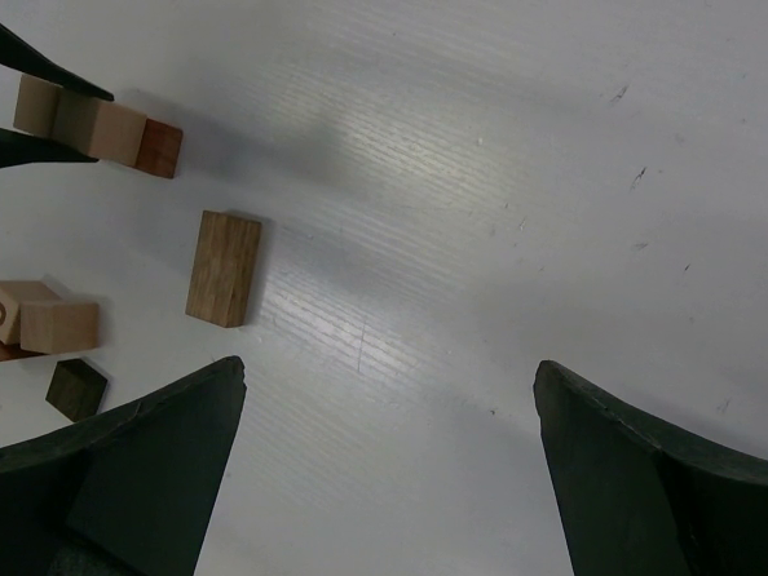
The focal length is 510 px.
**Question:** To push the dark brown block seen at <78, 386> off the farther of the photo's left and right edges, which side of it do I poke, left or right?
**Answer:** left

**Question:** Hit the dark brown block seen at <78, 386> sideways toward the farthest side edge of the frame. Which way is that, right or left?
**Answer:** right

